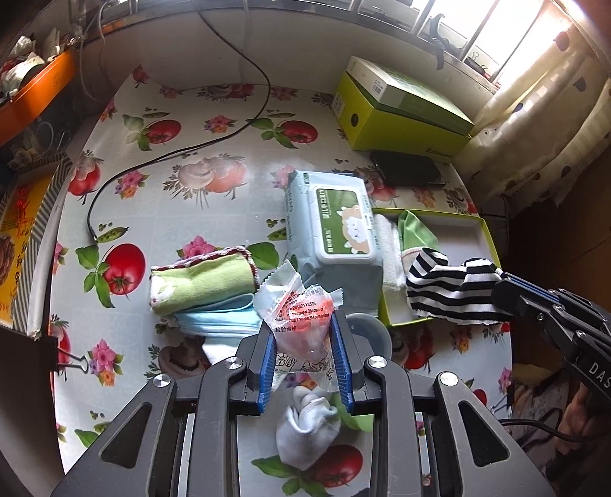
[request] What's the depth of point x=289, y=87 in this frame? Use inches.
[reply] Roughly 17.1 inches.
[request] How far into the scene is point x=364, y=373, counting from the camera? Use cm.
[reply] Somewhere near 7.6 centimeters.
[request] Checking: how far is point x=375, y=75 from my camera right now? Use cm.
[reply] The depth is 29.3 centimeters.
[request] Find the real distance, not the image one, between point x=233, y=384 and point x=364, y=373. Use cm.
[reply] About 4.7 centimeters, straight-line.
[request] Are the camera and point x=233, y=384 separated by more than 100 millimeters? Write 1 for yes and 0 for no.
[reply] 0
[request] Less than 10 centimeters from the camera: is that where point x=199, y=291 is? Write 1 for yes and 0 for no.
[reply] 0
